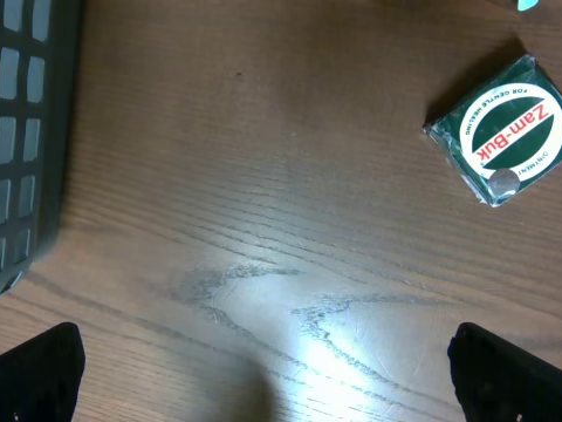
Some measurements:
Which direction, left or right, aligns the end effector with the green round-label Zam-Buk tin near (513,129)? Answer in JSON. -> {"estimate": "right"}
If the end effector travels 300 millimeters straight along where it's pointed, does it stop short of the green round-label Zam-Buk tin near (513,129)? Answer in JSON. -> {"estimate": false}
